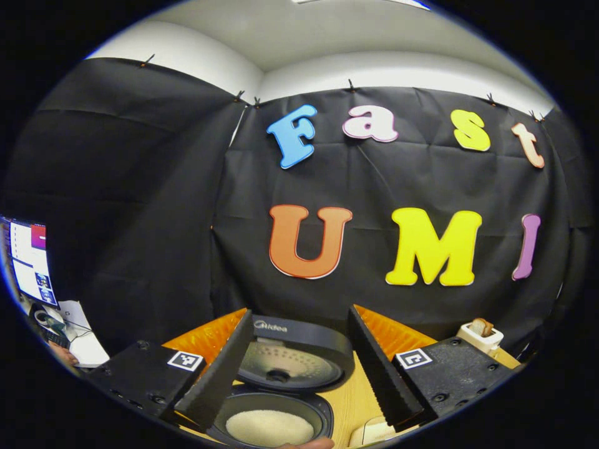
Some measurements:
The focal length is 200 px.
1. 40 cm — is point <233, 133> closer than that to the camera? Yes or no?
no
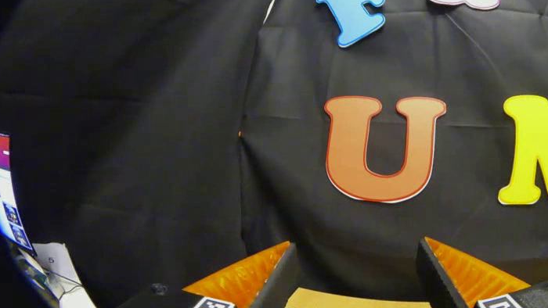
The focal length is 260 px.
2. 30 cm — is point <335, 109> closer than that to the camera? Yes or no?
no
